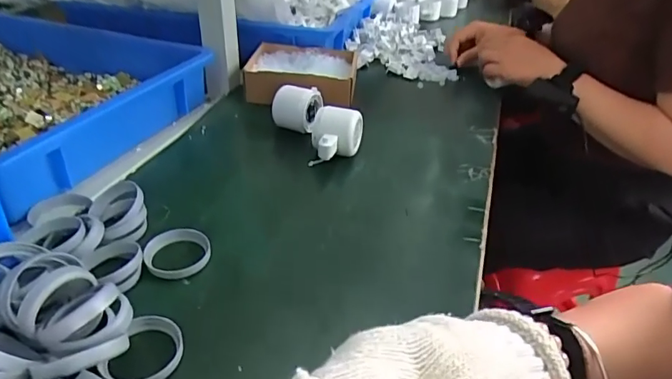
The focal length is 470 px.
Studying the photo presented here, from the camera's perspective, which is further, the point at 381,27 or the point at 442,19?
the point at 442,19

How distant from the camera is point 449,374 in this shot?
0.182 meters

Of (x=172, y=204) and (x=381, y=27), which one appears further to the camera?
(x=381, y=27)

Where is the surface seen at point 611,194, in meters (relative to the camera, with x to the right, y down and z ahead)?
(0.476, 0.009, 0.819)

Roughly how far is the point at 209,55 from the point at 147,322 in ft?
1.441

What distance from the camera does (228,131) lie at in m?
0.701

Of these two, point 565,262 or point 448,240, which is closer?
point 448,240

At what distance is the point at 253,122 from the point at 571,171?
1.740ft

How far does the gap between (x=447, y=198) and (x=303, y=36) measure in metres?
0.438

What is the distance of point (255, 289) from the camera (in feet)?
1.401

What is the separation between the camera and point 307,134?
66.0 cm

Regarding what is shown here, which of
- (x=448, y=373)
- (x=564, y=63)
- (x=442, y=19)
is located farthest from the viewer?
(x=442, y=19)

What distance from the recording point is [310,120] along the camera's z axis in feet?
2.183

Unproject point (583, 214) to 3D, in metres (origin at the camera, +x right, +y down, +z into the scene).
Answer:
(0.434, 0.044, 0.831)

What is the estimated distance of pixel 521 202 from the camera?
81.6 cm

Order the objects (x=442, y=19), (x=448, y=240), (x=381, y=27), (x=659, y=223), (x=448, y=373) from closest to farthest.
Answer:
1. (x=448, y=373)
2. (x=448, y=240)
3. (x=659, y=223)
4. (x=381, y=27)
5. (x=442, y=19)

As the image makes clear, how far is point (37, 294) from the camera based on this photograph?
34.5cm

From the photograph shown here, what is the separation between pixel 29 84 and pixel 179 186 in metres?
0.366

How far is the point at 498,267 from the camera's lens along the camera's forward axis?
893 mm

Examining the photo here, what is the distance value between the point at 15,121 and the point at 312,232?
1.329ft

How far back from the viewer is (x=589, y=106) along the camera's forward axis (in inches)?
27.89

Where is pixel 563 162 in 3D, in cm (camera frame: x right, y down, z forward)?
(37.7, -4.5, 78.3)

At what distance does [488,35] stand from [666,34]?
0.290 m
